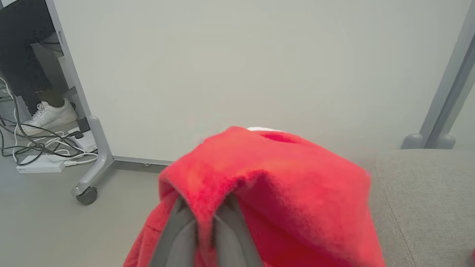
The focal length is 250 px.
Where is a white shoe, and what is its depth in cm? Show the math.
Position in the image: (52, 116)
Opposite edges: (42, 101), (51, 127)
Span in pixels = √((51 - 42)² + (127 - 101)²) = 28 px
True span ≈ 14.5 cm
Distance = focal length · true span / span in pixels = 250 · 14.5 / 28 = 129.5 cm
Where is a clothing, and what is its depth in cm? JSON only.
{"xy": [18, 26], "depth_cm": 116.1}
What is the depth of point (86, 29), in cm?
69.0
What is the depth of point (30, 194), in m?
0.925
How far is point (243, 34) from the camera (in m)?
0.604
